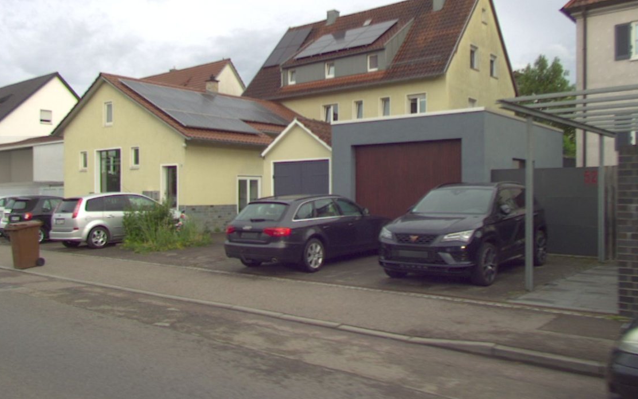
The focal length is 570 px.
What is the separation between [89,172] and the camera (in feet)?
82.2

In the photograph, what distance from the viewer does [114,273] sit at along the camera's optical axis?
37.6 ft

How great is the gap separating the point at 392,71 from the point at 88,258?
60.2ft

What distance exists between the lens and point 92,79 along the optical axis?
24.1 m

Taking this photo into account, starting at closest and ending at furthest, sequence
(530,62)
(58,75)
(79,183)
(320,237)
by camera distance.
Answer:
1. (320,237)
2. (79,183)
3. (530,62)
4. (58,75)

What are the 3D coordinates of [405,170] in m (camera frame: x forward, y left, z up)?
(14.80, -2.24, 0.73)

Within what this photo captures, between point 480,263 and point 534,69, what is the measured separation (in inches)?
1583

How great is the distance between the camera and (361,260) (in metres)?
11.6

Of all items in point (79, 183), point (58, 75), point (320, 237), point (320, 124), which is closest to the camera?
point (320, 237)

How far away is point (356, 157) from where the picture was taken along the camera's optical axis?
1570 cm

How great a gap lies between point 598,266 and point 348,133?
728 cm

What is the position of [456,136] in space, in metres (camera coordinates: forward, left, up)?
(13.91, -3.33, 1.48)

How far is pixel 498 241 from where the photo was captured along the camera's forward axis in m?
9.33

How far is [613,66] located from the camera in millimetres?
18738

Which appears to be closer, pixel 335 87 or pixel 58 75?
pixel 335 87

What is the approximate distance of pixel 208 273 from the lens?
10758mm

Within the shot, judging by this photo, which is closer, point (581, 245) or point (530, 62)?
point (581, 245)

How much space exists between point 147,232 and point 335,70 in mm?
17112

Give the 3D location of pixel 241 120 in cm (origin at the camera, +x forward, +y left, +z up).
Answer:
(2428, 332, 330)

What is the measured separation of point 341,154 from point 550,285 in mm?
8020

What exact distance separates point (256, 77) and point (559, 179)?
25111 mm

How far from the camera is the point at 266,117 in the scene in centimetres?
2660
